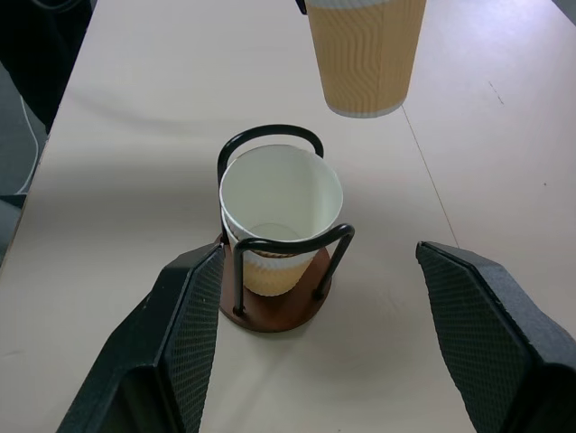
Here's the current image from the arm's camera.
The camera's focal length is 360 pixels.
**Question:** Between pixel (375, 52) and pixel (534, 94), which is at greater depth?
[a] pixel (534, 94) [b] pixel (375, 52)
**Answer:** a

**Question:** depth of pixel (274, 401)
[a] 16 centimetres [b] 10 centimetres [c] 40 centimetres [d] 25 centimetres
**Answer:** d

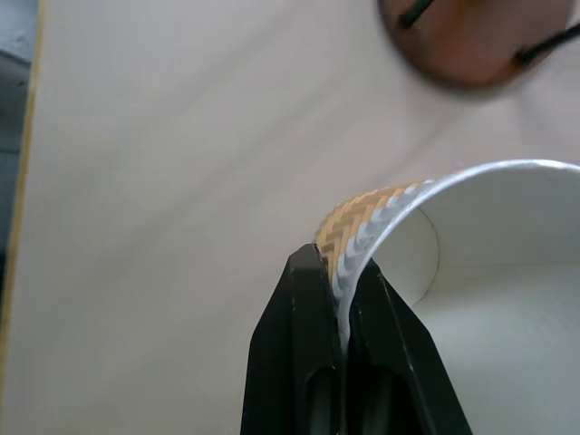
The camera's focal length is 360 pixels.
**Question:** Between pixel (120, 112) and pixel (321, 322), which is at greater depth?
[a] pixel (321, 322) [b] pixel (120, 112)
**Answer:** b

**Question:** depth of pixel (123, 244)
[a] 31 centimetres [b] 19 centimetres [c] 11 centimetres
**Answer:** b

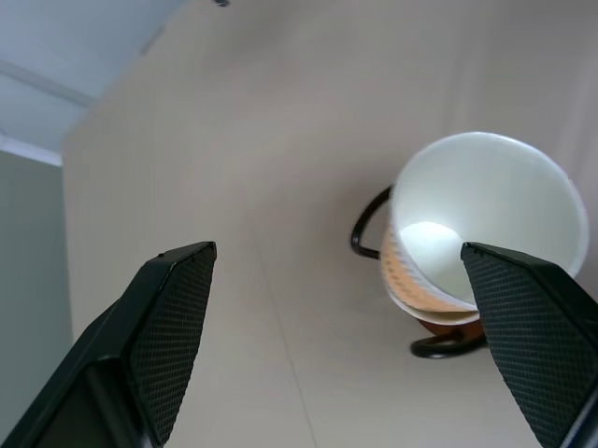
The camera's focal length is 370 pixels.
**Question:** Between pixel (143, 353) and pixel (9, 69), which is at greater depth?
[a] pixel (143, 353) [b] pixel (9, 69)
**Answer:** b

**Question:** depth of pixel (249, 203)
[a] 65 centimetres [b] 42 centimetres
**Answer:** b

